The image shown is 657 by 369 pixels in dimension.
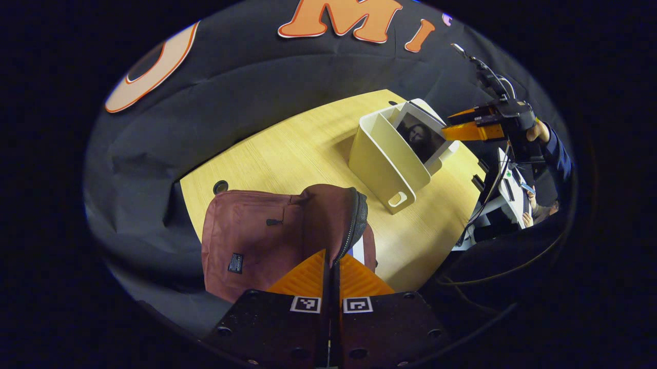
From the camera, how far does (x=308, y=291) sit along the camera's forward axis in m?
0.080

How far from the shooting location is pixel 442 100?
736mm

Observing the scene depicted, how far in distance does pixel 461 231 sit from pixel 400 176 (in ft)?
1.338

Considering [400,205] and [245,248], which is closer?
[245,248]

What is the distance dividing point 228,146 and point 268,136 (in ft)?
0.471

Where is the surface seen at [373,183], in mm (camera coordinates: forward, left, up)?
(432, -126, 18)

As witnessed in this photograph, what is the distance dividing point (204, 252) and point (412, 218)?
0.558 metres

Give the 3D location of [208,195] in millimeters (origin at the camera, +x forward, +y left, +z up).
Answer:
(398, 354, -20)

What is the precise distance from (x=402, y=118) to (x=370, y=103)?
409 millimetres

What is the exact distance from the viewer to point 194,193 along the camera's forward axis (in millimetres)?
392

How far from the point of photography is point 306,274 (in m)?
0.098

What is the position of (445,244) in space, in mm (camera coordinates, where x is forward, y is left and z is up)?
(408, -387, -204)

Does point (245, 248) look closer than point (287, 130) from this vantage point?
Yes

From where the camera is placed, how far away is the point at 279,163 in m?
0.471

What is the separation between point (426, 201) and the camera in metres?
0.471

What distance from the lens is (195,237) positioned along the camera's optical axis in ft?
1.231

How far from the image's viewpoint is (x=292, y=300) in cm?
6.3

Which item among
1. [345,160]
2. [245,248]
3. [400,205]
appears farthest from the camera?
[345,160]

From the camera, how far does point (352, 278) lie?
0.094m

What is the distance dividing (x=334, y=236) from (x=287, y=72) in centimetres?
42.7

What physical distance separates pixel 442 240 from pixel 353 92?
75.9cm

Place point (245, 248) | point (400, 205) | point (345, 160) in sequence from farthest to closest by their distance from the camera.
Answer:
point (345, 160) → point (400, 205) → point (245, 248)

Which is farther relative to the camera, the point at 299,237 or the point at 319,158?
the point at 319,158
